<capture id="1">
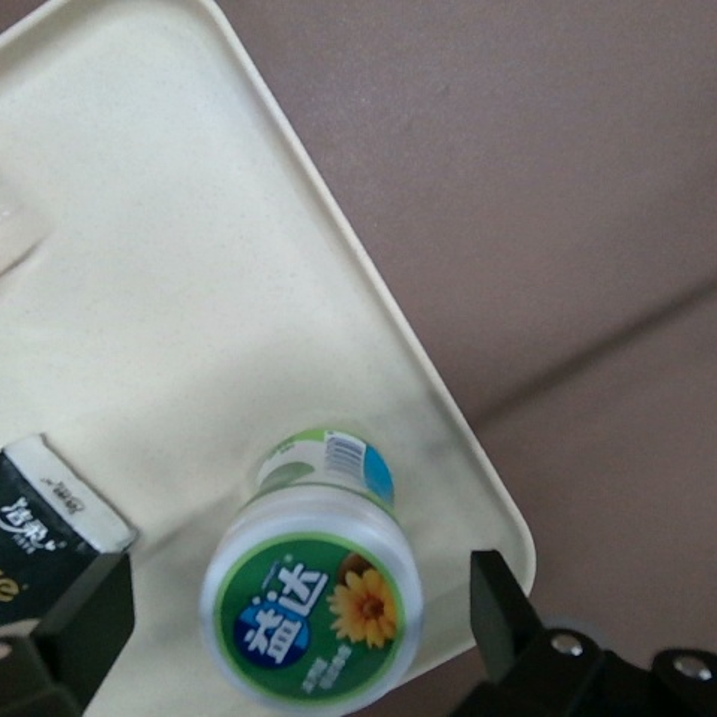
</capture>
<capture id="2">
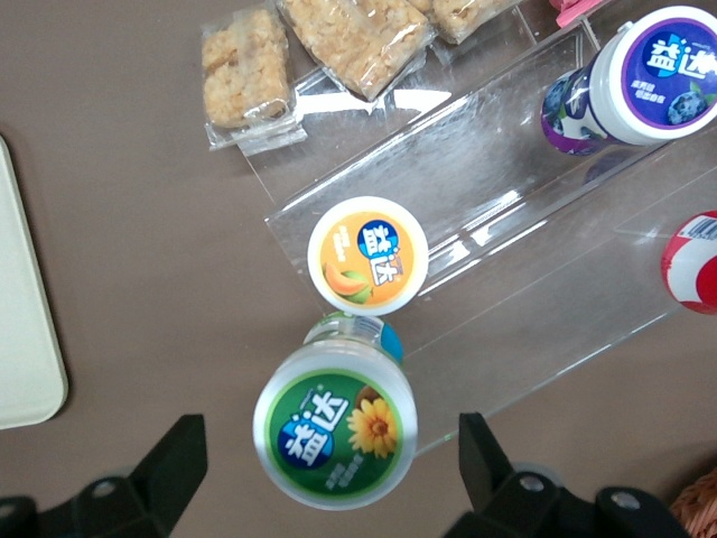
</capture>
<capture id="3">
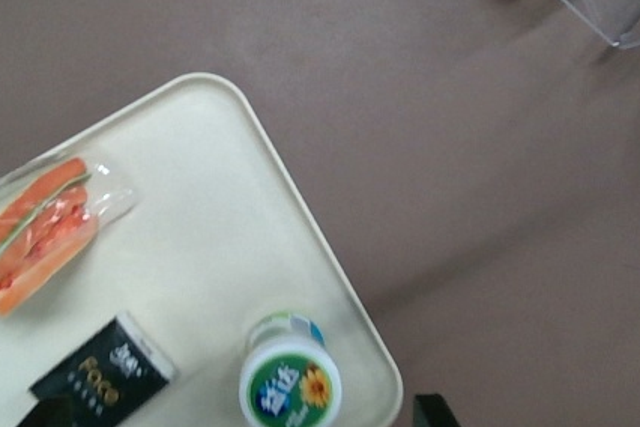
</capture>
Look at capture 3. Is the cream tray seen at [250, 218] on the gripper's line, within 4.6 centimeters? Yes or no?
Yes.
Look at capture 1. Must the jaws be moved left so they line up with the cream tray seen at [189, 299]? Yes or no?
Yes.
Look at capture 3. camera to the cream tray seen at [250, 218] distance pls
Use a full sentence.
The camera is separated from the cream tray seen at [250, 218] by 38 centimeters.
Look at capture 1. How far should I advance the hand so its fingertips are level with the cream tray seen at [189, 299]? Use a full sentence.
The approach-axis offset between the TCP and the cream tray seen at [189, 299] is 6 centimeters.
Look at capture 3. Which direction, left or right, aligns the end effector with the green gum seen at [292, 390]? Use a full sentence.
The side of the gripper that the green gum seen at [292, 390] is on is the right.
